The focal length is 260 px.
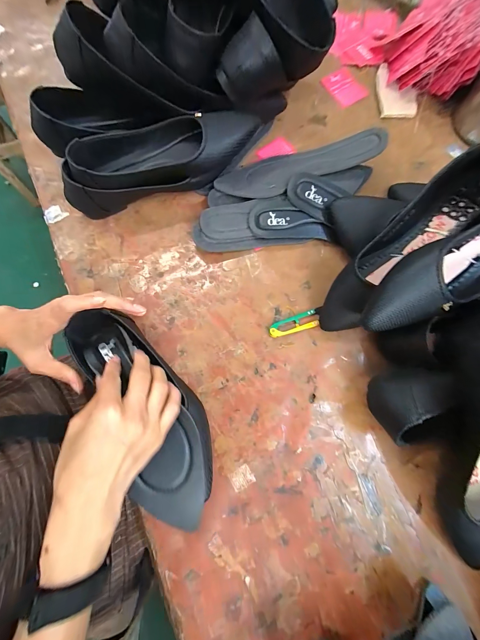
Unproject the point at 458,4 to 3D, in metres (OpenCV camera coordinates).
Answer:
(0.321, -0.464, 0.376)

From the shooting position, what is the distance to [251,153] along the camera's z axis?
414 mm

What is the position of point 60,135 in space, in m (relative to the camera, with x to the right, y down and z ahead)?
(-0.247, -0.253, 0.351)

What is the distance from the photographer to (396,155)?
1.312 ft

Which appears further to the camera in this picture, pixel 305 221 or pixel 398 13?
pixel 398 13

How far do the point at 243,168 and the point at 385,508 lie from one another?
0.50 m

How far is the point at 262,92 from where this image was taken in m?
0.35

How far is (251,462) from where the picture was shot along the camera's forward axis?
1.015 feet

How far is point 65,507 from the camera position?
204 mm

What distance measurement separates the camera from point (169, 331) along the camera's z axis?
349 mm

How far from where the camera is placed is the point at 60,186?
0.40 metres

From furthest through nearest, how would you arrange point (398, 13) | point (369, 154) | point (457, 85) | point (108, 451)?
point (398, 13) > point (457, 85) > point (369, 154) > point (108, 451)

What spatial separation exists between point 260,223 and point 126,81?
9.76 inches

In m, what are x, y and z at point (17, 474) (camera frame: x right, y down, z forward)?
(-0.243, 0.169, 0.280)

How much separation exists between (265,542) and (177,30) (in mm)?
592

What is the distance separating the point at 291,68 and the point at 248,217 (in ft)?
0.71

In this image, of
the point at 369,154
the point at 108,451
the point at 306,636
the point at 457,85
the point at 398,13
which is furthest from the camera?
the point at 398,13

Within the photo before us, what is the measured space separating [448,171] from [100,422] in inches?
16.69

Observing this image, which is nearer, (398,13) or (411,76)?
(411,76)

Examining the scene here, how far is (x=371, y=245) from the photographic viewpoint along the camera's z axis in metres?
0.31

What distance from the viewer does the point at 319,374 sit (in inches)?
13.09

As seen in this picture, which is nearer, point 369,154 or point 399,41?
point 369,154

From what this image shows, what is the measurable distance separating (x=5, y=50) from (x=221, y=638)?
36.51 inches
